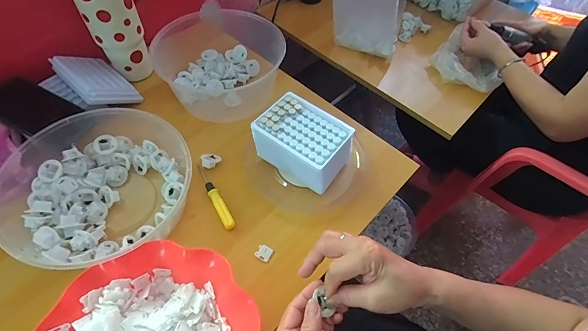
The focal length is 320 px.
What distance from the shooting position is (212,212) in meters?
0.482

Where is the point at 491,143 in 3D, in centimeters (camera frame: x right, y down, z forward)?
(44.1, -4.8, 70.8)

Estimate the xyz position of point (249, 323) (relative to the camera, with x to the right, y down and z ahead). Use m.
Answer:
(-0.050, 0.176, 0.354)

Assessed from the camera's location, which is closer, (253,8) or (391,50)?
(391,50)

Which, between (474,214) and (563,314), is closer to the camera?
(563,314)

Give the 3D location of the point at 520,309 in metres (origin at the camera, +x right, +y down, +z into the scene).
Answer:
(0.252, 0.160, 0.352)

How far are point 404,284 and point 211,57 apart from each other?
541 millimetres

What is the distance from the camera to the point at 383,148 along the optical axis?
0.575 metres

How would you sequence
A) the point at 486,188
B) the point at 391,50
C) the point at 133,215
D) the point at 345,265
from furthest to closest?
the point at 486,188, the point at 391,50, the point at 133,215, the point at 345,265

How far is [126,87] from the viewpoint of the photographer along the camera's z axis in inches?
22.62

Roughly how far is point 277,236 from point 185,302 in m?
0.158

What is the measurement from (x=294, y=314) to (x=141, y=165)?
328 millimetres

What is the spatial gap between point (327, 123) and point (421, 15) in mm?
571

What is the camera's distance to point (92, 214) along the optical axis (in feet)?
1.480

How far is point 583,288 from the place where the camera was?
105.4 centimetres

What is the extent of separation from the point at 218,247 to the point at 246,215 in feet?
0.200

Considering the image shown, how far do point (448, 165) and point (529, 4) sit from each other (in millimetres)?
831

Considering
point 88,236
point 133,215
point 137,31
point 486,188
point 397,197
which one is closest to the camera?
point 88,236

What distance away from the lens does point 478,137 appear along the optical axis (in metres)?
0.714

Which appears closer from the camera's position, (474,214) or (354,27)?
(354,27)

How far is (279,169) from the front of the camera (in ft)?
1.685

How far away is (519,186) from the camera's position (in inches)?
29.21

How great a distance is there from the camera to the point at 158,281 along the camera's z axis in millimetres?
397
